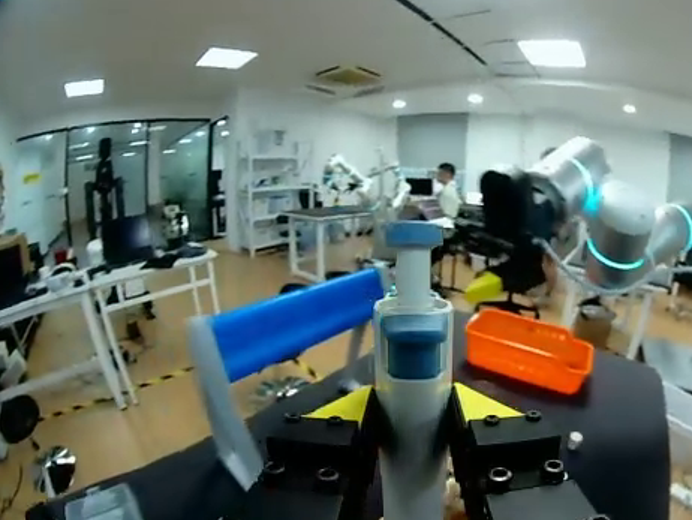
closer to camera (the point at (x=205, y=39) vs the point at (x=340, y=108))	The point at (x=205, y=39).
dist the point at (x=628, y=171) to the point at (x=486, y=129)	2.62 meters.
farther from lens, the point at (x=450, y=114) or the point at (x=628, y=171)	The point at (x=450, y=114).
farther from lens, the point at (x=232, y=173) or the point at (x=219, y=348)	The point at (x=232, y=173).
